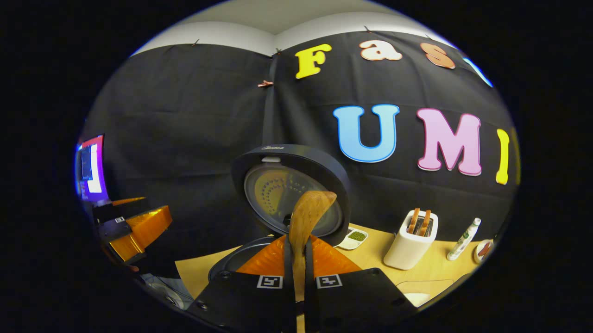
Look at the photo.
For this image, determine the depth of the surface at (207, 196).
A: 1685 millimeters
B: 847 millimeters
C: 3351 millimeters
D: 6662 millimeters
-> B
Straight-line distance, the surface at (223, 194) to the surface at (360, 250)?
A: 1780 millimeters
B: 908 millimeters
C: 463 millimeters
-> B
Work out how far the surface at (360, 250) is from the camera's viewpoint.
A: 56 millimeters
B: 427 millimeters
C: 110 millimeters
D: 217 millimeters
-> B
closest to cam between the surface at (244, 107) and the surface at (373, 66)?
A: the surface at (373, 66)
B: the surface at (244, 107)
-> A
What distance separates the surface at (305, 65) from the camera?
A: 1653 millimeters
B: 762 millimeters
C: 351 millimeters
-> B
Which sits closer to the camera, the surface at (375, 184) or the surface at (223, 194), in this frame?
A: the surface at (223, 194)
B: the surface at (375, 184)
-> B
